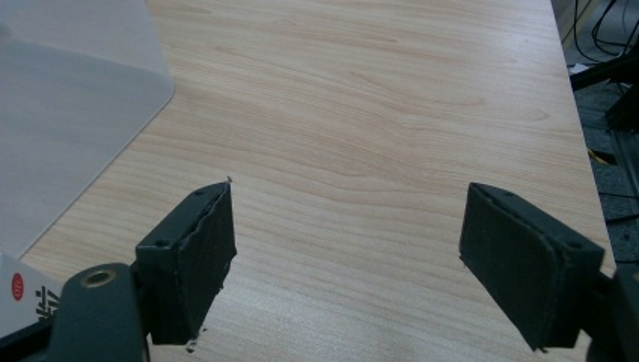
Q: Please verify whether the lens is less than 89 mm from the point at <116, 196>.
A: nope
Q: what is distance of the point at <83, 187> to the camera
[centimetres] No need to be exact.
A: 18 cm
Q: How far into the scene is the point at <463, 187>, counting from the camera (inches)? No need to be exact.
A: 7 in
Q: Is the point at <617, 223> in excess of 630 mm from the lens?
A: yep
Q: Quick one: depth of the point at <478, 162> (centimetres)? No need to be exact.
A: 20 cm
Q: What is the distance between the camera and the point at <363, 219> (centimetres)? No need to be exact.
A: 17 cm
